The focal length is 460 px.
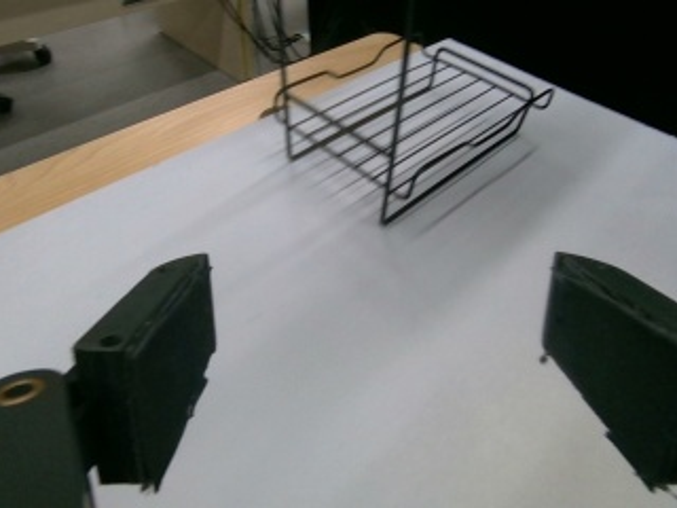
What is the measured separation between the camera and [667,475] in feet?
0.234

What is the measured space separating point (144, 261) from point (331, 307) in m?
0.131

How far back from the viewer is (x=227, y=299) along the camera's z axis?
0.292 m

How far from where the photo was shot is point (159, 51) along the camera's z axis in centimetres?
179.3

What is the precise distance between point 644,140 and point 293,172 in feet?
1.120

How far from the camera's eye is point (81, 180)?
0.387 meters

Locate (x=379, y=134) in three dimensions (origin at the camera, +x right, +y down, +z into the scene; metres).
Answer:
(0.038, -0.111, 0.427)

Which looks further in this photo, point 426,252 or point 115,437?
point 426,252

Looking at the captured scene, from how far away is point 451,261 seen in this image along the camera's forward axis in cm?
32.5

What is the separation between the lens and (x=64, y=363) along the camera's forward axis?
0.841 ft

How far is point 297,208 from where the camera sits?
35.3cm

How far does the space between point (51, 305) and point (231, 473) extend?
0.517 ft

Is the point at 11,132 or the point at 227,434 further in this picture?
the point at 11,132

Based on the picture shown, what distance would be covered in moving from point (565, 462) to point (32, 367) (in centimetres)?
29.2

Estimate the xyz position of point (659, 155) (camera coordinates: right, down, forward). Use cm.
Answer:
(29.7, -9.1, 42.8)

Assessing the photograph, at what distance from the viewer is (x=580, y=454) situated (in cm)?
23.9

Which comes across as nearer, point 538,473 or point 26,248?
point 538,473

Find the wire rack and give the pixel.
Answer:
(411, 113)
